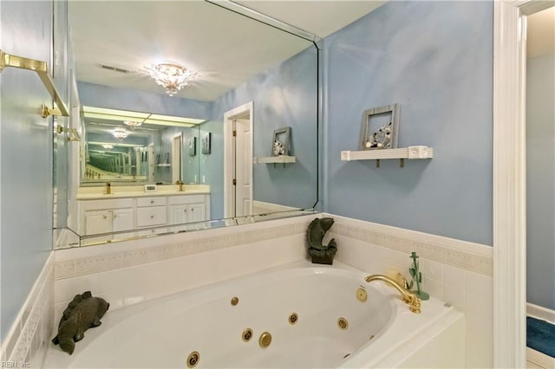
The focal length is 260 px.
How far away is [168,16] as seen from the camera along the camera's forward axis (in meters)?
1.71

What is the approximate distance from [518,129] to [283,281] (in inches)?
58.5

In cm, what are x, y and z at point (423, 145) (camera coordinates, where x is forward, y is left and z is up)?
(147, -83, 22)

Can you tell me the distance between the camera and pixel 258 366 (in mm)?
1526

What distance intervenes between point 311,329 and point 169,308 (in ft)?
3.13

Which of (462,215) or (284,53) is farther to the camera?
(284,53)

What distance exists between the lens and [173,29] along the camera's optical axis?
5.84 ft

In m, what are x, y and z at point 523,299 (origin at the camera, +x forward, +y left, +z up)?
(1.16, -1.11, -0.52)

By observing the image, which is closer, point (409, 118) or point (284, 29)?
point (409, 118)

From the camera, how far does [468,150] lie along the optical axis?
1.31 meters

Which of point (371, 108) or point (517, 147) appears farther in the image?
point (371, 108)

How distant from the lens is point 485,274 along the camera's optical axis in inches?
49.5

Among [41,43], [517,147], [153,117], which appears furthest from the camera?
[153,117]

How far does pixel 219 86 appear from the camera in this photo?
2105mm

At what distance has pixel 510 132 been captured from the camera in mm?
1163

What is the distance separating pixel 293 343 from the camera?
1678mm

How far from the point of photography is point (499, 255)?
1203 mm

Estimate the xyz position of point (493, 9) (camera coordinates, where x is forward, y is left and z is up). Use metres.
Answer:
(1.21, -1.02, 0.82)

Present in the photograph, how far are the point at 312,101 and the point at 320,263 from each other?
134 cm

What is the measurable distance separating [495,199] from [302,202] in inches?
50.8

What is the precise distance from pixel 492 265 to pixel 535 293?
1.61 meters

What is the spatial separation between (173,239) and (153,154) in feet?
2.49

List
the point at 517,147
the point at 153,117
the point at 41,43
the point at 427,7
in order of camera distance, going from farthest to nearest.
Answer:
1. the point at 153,117
2. the point at 427,7
3. the point at 517,147
4. the point at 41,43
